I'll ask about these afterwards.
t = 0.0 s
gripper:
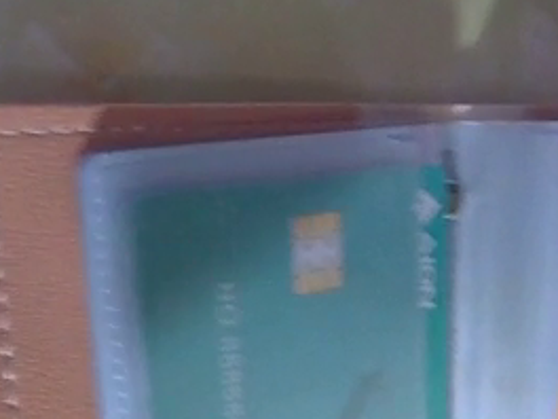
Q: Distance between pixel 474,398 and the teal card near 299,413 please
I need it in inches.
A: 1.6 inches
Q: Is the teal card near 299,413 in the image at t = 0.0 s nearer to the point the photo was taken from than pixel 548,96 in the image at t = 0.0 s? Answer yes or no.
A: Yes
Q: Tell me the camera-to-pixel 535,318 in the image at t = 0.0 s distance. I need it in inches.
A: 5.8 inches
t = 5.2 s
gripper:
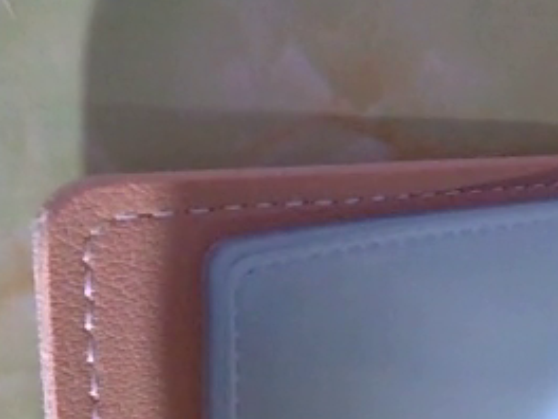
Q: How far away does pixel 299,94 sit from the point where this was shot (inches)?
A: 3.1 inches
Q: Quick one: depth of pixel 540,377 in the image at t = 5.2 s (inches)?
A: 3.7 inches
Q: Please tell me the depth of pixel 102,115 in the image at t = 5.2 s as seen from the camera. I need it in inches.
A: 2.9 inches
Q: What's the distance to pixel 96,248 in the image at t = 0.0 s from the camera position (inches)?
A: 3.8 inches
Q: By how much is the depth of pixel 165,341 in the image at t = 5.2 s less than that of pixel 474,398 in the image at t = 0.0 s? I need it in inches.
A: 2.6 inches
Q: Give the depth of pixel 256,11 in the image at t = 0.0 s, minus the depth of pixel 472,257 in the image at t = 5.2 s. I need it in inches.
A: 1.3 inches
